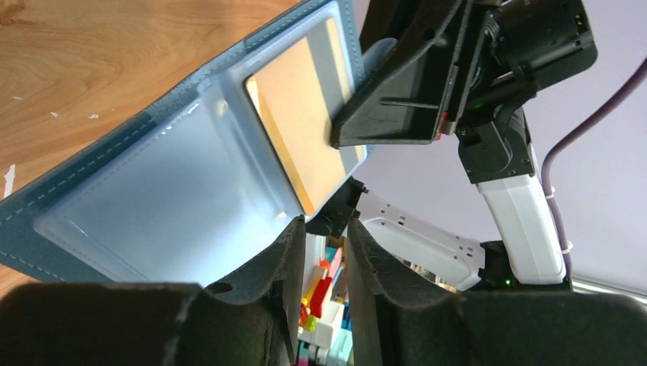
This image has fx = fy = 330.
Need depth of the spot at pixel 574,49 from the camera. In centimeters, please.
23.6 centimeters

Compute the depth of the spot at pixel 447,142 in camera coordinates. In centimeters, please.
68.3 centimeters

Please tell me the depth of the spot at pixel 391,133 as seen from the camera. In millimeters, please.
199 millimeters

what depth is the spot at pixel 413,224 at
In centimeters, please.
45.8 centimeters

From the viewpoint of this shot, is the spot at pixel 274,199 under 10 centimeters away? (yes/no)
no

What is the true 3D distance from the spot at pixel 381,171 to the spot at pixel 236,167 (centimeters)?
65.7 centimeters

